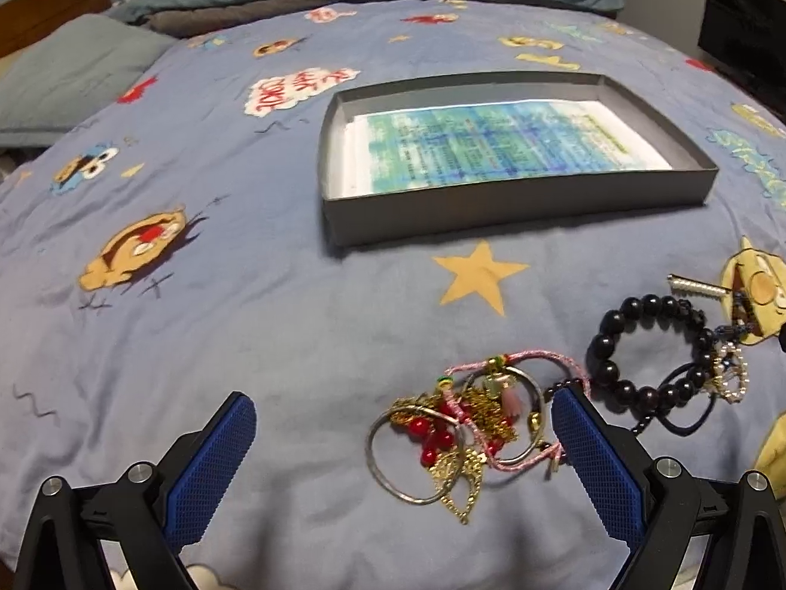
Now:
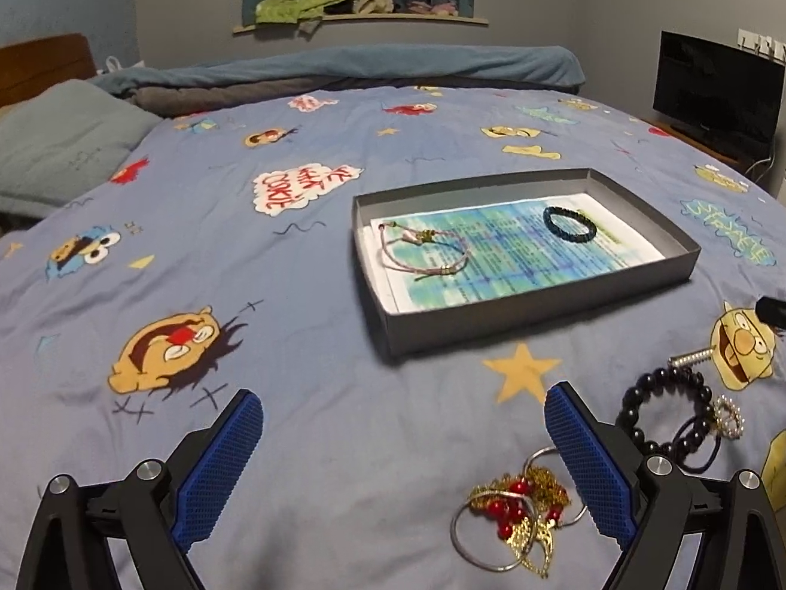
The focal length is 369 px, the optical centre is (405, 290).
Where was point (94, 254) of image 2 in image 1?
[92, 170]
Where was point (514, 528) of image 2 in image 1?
[440, 455]
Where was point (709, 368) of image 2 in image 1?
[715, 309]
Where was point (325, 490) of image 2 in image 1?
[238, 380]
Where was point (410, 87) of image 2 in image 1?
[436, 0]
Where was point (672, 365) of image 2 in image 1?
[667, 289]
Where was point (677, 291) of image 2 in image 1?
[686, 213]
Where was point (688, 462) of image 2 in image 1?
[672, 417]
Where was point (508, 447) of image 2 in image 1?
[445, 357]
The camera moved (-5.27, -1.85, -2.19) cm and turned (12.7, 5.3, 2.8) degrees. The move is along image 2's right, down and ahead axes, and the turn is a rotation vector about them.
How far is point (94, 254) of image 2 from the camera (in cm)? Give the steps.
In image 1: (92, 170)
Lens distortion: too large to triangulate
Depth ~ 33.2 cm
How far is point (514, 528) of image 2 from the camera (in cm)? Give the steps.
In image 1: (440, 455)
Lens distortion: too large to triangulate
Depth ~ 16.4 cm
